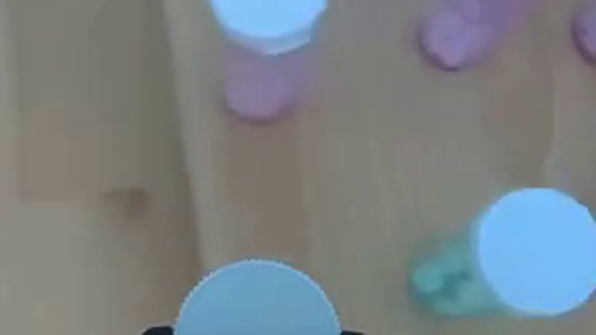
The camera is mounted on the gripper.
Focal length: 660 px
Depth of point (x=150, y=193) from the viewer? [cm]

24.7 cm

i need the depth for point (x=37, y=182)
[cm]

24.3 cm

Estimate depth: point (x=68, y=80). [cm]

25.6 cm

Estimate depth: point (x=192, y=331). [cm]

10.0 cm

